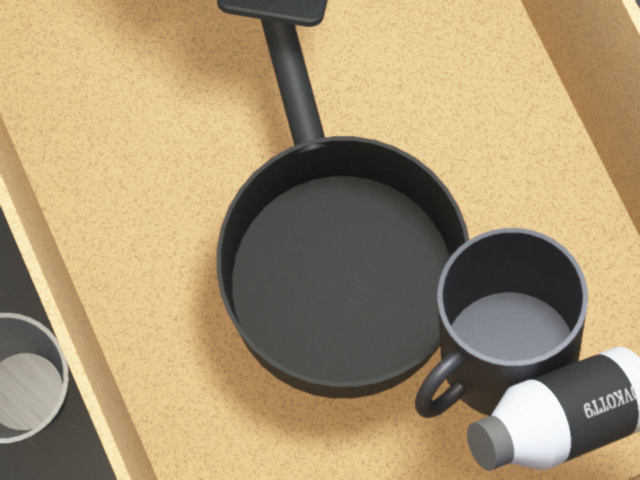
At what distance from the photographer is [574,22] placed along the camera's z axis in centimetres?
114.1

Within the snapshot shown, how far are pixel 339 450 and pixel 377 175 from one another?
19.7 centimetres

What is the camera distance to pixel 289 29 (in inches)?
44.68

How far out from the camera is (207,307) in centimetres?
120.5

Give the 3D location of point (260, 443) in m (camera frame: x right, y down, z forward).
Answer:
(-0.042, 0.144, 1.185)

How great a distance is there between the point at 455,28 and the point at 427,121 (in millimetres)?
75

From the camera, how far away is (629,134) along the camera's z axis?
1129 millimetres

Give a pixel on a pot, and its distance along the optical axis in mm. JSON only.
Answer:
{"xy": [335, 251], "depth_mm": 1209}

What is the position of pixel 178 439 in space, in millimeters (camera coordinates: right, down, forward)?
(-100, 141, 1186)

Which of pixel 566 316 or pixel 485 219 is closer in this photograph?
pixel 566 316

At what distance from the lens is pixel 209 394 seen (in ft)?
3.91

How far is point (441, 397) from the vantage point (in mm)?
1053

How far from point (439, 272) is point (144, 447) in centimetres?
24.4

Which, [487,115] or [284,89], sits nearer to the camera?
[284,89]

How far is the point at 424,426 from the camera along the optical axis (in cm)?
118.7

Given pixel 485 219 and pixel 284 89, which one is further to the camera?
pixel 485 219

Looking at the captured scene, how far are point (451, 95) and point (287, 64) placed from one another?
15.8 cm

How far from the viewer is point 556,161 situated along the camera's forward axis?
4.022ft
